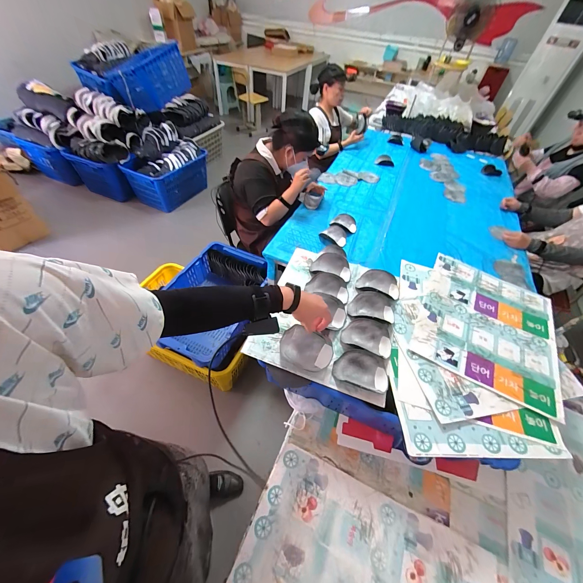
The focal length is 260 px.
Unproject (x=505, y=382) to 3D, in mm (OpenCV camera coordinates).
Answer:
(572, 244, 707)

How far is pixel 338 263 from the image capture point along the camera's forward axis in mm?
951

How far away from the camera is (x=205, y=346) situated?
120.0 centimetres

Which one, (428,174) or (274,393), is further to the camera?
(428,174)

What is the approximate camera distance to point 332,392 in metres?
0.676

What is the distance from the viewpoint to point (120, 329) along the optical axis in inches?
13.29

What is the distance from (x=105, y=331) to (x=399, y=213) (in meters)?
1.641

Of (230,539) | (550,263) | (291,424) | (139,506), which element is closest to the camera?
(139,506)

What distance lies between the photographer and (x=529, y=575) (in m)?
0.599

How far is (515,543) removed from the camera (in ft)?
2.092

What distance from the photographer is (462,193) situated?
5.887ft

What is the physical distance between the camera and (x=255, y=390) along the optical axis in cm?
166.1

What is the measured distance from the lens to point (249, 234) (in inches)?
62.58

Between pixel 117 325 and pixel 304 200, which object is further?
pixel 304 200

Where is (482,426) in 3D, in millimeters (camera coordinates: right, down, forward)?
(461, 326, 637)

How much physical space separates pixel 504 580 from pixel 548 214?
202.7cm

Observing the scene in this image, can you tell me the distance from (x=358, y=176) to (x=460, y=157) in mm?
1070

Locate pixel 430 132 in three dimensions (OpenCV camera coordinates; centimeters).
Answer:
(120.2, -137.5, 228.1)

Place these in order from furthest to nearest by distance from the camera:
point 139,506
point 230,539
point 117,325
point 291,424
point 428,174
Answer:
1. point 428,174
2. point 230,539
3. point 291,424
4. point 139,506
5. point 117,325

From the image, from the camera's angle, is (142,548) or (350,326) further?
(350,326)

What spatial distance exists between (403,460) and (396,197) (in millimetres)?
1512

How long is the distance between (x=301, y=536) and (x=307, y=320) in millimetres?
500

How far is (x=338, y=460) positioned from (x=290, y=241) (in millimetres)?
932
